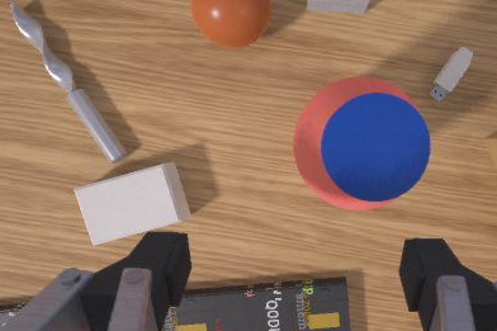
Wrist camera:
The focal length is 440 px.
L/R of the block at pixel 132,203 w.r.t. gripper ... left
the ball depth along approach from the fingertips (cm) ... 11.8
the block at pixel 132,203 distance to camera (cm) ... 23.2
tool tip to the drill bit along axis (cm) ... 13.2
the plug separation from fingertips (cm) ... 15.7
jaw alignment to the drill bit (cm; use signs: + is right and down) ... [-12.5, -0.6]
